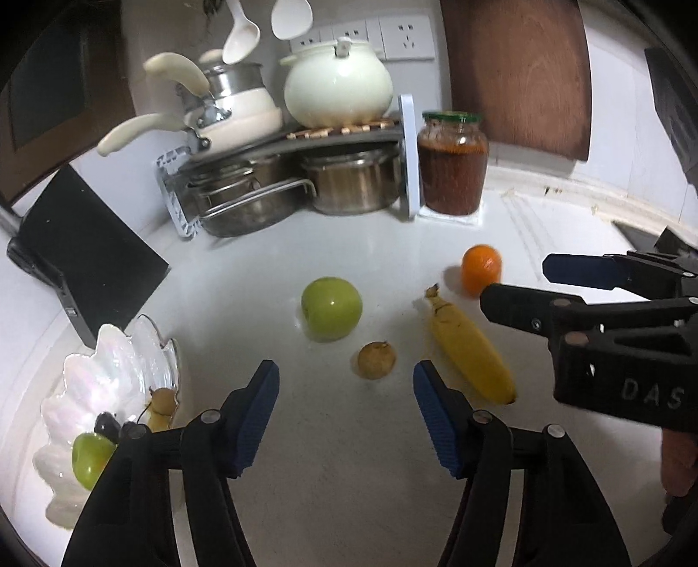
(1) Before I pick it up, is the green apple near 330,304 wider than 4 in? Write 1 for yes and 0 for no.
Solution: 0
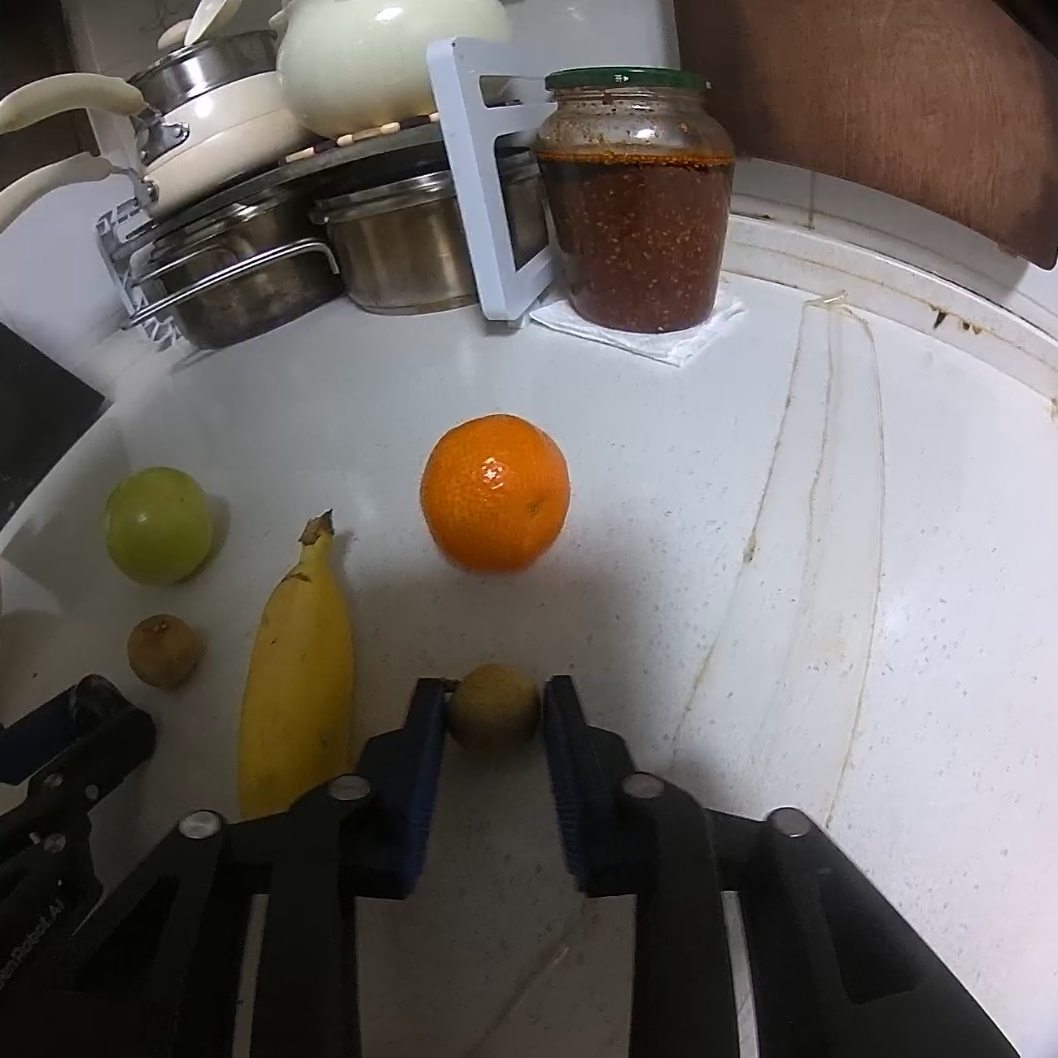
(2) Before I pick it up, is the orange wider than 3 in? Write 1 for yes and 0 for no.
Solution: 0
